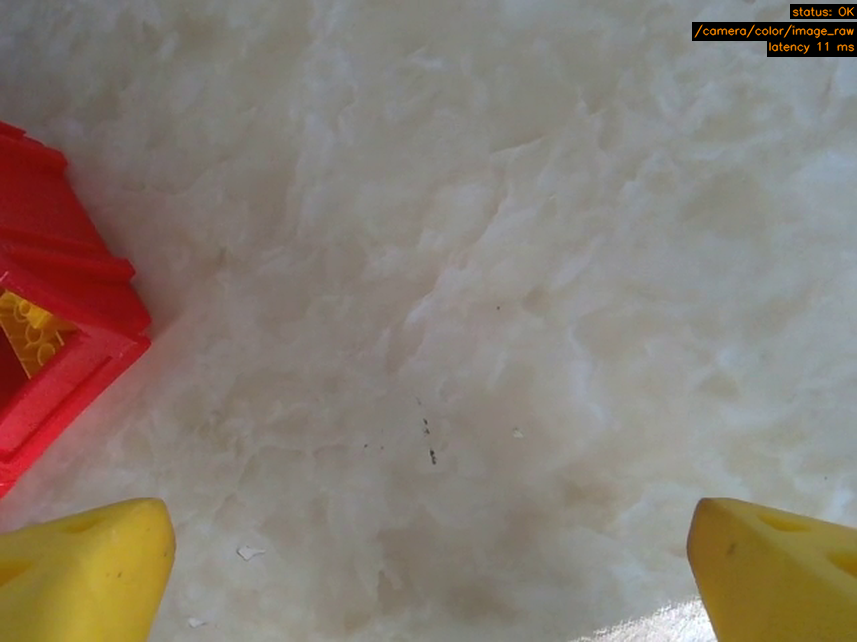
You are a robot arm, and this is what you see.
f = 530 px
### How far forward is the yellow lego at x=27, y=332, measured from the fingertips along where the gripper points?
About 192 millimetres.

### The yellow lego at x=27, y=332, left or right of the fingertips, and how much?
223 millimetres left.

